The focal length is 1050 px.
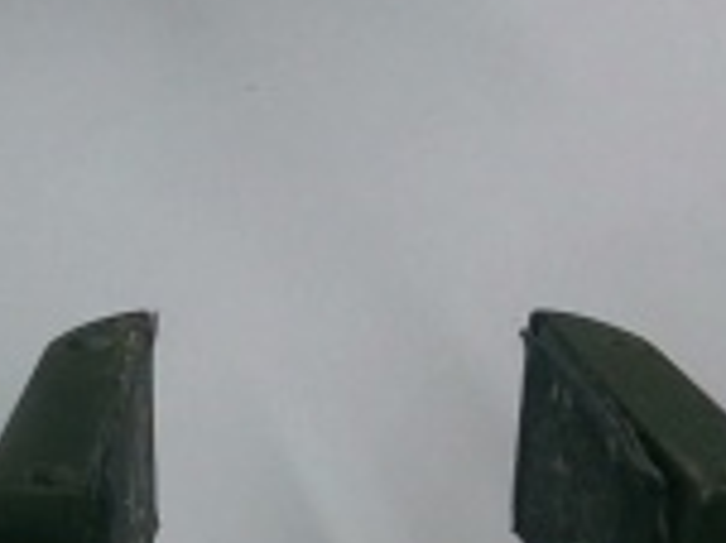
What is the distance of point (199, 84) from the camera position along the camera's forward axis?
23.7cm

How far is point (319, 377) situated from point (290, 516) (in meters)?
0.027

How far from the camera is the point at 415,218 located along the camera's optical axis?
0.688ft

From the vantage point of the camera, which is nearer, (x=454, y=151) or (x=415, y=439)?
(x=415, y=439)

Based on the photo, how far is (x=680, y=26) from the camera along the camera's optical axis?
23.3 cm

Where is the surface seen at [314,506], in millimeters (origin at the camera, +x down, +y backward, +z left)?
(40, -176, 8)

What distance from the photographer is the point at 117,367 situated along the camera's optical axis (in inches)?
3.60

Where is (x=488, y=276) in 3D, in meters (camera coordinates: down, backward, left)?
(0.001, -0.200, -0.023)

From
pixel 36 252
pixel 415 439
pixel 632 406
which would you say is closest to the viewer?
pixel 632 406

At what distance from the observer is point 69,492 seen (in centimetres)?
7.1

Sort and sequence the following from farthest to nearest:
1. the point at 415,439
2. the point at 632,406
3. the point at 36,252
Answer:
1. the point at 36,252
2. the point at 415,439
3. the point at 632,406

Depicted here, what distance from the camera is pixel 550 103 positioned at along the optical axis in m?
0.224

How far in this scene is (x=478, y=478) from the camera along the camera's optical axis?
176 millimetres

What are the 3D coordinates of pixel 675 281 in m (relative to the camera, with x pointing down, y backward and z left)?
(0.002, -0.196, -0.056)

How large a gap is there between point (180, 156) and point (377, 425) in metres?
0.078

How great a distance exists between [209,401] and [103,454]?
113 millimetres

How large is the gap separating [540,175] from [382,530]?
8.0cm

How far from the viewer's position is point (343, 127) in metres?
0.225

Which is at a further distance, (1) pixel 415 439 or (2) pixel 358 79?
(2) pixel 358 79

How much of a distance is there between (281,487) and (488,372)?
0.138 ft

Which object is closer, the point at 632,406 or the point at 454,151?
the point at 632,406

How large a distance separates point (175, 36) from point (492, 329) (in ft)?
0.355

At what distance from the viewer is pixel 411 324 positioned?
0.195 meters
